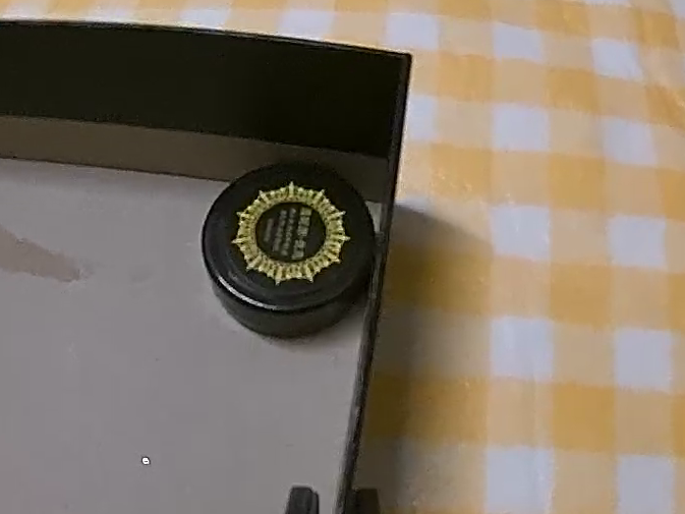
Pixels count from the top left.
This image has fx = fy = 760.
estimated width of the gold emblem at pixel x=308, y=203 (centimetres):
3.1
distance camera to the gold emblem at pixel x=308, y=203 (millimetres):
220
